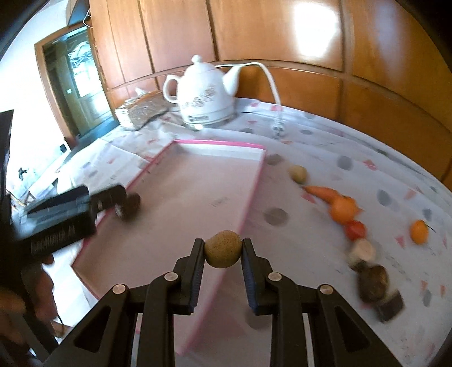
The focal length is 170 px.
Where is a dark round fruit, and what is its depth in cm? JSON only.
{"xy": [130, 208], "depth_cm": 22.4}
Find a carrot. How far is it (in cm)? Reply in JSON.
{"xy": [320, 192], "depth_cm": 22.0}
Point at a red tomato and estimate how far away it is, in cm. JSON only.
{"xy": [356, 229], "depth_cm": 16.2}
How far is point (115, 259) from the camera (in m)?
0.190
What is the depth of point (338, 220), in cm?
18.5
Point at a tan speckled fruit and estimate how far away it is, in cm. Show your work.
Location: (223, 248)
Edge pixels: (204, 249), (241, 249)
Span in pixels = 241 - 204 = 37 px
Actual span ≈ 2.4 cm
Distance = focal length × actual span / span in pixels = 170 × 2.4 / 37 = 11.0 cm
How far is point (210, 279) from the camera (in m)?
0.166
